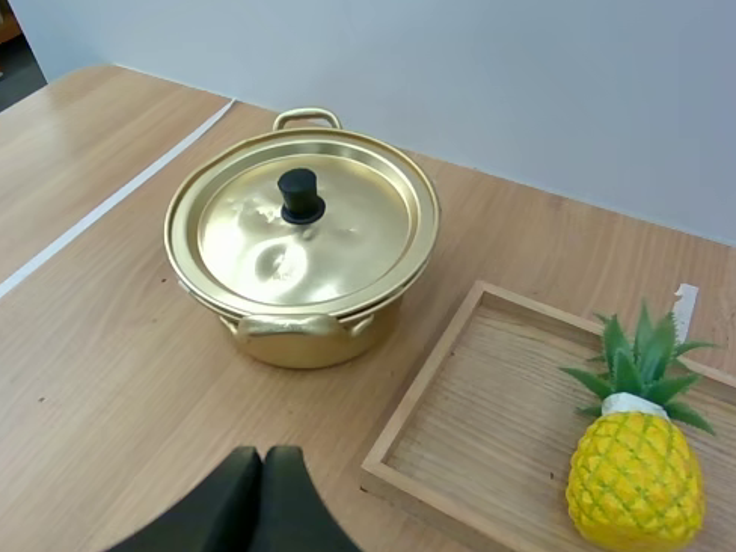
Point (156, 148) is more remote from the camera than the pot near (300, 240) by 209 mm.
